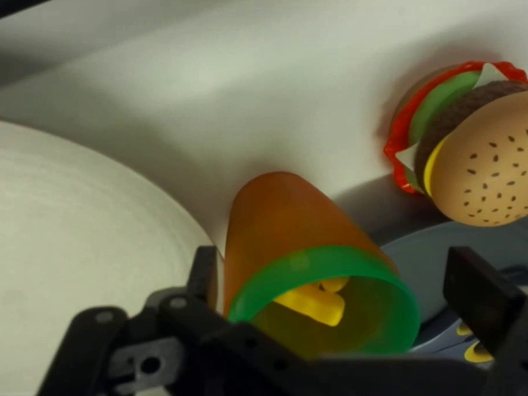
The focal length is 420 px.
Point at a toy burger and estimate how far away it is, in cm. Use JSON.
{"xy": [482, 150], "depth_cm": 17.5}
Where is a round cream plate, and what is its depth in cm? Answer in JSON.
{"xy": [30, 234], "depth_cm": 22.2}
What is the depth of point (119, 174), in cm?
19.3
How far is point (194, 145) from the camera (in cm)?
21.2
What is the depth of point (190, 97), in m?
0.198
